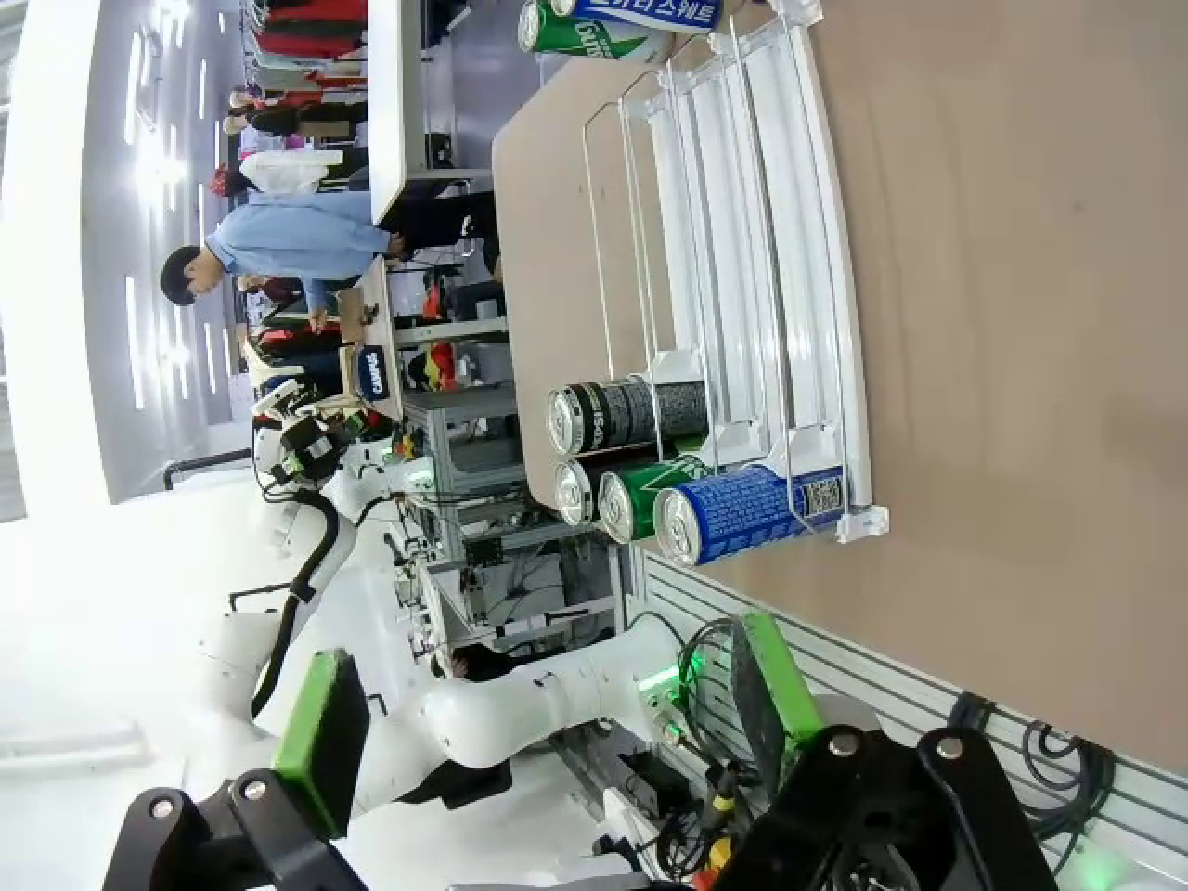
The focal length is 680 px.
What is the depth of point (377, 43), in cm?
182.7
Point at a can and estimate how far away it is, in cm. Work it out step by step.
Location: (736, 511)
Endpoints: (741, 470), (759, 544)
Size in pixels = √((759 - 741)² + (544 - 470)²) = 76 px
Real size ≈ 4.7 cm
Distance = focal length · real size / size in pixels = 680 · 4.7 / 76 = 42.1 cm
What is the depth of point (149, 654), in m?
3.125
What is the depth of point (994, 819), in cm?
7.4
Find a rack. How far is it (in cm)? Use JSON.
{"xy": [736, 218], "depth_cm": 51.0}
